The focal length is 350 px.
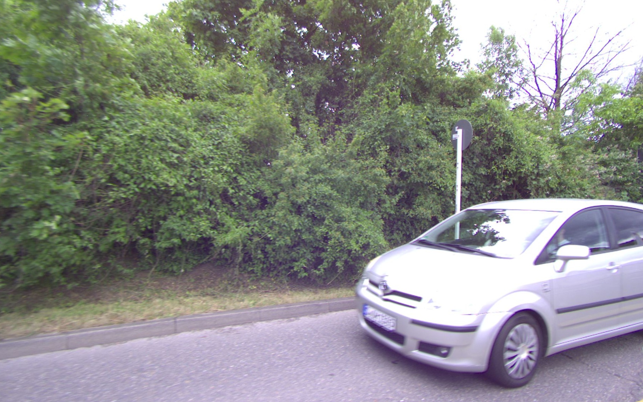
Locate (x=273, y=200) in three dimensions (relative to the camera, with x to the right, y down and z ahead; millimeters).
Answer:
(-846, -4, 6193)

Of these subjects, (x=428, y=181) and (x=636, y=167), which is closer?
(x=428, y=181)

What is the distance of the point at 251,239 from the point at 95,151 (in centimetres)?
311

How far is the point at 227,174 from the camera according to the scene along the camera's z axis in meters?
6.13

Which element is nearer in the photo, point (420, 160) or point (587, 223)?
point (587, 223)

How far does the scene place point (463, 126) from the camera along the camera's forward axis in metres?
6.85

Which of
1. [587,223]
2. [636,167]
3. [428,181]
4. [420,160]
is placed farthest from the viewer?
[636,167]

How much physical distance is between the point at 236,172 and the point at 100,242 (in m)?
2.27

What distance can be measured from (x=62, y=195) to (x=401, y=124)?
5932mm

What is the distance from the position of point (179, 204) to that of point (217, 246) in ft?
3.15

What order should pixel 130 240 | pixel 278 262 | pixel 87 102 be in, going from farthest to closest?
pixel 278 262
pixel 130 240
pixel 87 102

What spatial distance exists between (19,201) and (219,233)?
104 inches

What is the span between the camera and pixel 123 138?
15.6 ft

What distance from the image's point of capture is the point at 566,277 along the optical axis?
3.23 meters

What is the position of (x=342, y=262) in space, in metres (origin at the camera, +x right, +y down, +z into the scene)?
(0.41, 1.15, 6.76)

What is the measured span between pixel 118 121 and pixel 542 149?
928 centimetres

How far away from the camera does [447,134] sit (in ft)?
28.4

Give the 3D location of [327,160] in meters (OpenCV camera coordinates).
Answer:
(0.12, -0.78, 7.03)

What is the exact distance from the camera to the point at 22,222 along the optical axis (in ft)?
12.4

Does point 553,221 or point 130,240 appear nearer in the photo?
point 553,221

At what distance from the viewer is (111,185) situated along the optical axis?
16.5 feet

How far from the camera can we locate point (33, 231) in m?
3.70

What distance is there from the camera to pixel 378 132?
743cm
